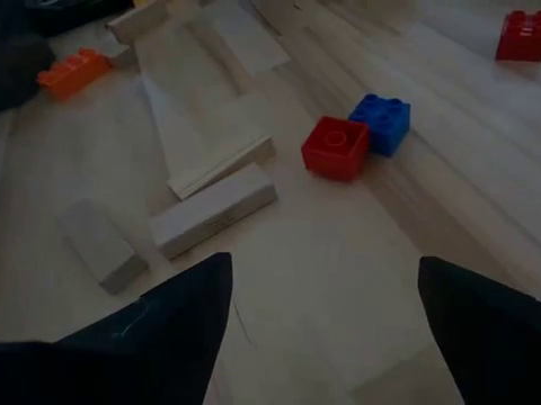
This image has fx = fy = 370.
Question: Sorting detections by x descending, would the blue brick at [383, 113] come after or before an object sitting exactly at the image centre?
Answer: Before

Question: If this image were split down the middle into two tiles, which tile would lack the blue brick at [383, 113], left or right?
Answer: Left

